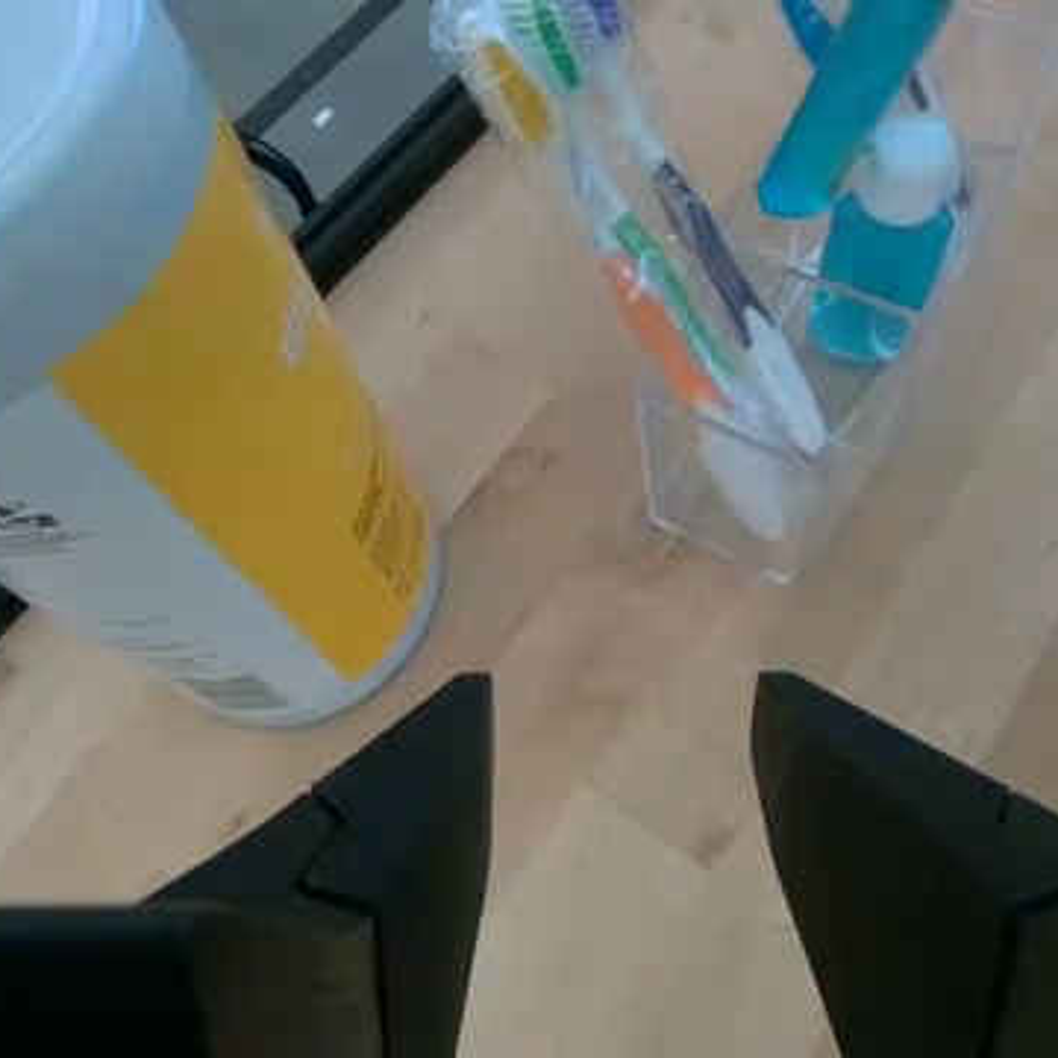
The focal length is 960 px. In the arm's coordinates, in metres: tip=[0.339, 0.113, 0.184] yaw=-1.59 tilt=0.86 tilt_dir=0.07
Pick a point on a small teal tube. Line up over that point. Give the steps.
Small teal tube: pixel (827, 121)
Where the gripper would land: (641, 920)
Gap right in the image ~ 0.059 m
Gap up in the image ~ 0.172 m
Image right, in the arm's axes = (cos(yaw), sin(yaw)) = (cos(-1.59), sin(-1.59)) = (-0.019, -1.000)
Image up, in the arm's axes = (-sin(yaw), cos(yaw)) = (1.000, -0.019)
Move = gap right * image right + gap up * image up = 0.059 * (-0.019, -1.000) + 0.172 * (1.000, -0.019) = (0.171, -0.062) m
Target = tip + move = (0.339, 0.113) + (0.171, -0.062) = (0.510, 0.051) m
Length of the move = sqrt(0.171**2 + (-0.062)**2) = 0.182 m
Already lined up (within 0.02 m)? 0.182 >= 0.02, so no
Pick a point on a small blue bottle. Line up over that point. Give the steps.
Small blue bottle: pixel (891, 216)
Where the gripper would land: (641, 920)
Gap right in the image ~ 0.083 m
Gap up in the image ~ 0.176 m
Image right, in the arm's axes = (cos(yaw), sin(yaw)) = (cos(-1.59), sin(-1.59)) = (-0.019, -1.000)
Image up, in the arm's axes = (-sin(yaw), cos(yaw)) = (1.000, -0.019)
Move = gap right * image right + gap up * image up = 0.083 * (-0.019, -1.000) + 0.176 * (1.000, -0.019) = (0.174, -0.086) m
Target = tip + move = (0.339, 0.113) + (0.174, -0.086) = (0.513, 0.027) m
Length of the move = sqrt(0.174**2 + (-0.086)**2) = 0.194 m
Already lined up (within 0.02 m)? 0.194 >= 0.02, so no
